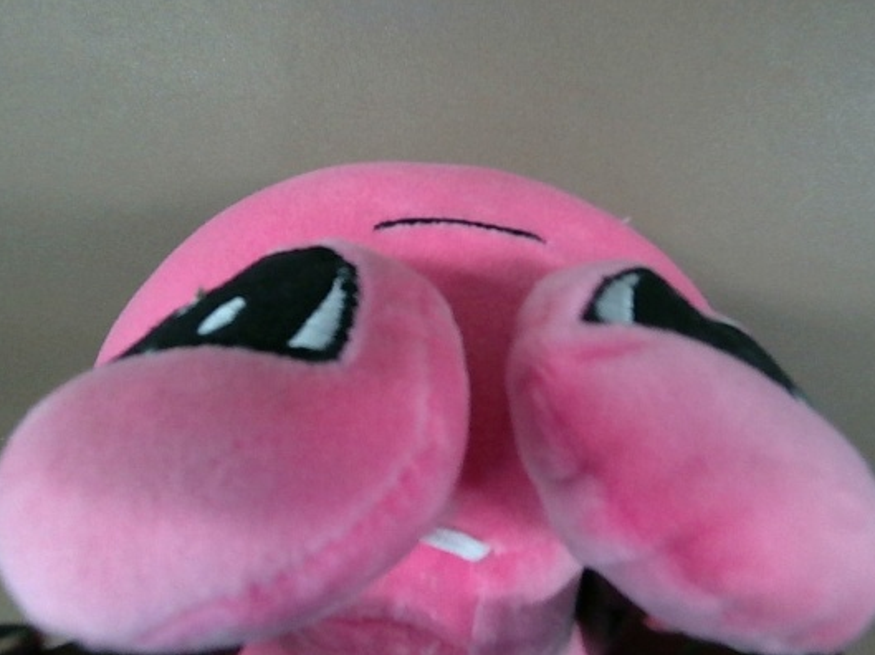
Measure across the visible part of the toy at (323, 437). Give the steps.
Physical span ~ 11.7 cm
Opposite edges: (12, 437), (841, 437)
Span in pixels = 841 - 12 = 829 px
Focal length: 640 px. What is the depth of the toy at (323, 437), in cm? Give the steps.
Depth = focal length * physical span / span in pixels = 640 * 11.7 / 829 = 9.0 cm
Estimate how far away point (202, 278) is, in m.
0.20
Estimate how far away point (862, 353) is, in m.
0.24
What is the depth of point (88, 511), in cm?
7.4
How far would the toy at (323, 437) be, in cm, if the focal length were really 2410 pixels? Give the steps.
Depth = focal length * physical span / span in pixels = 2410 * 11.7 / 829 = 34.0 cm
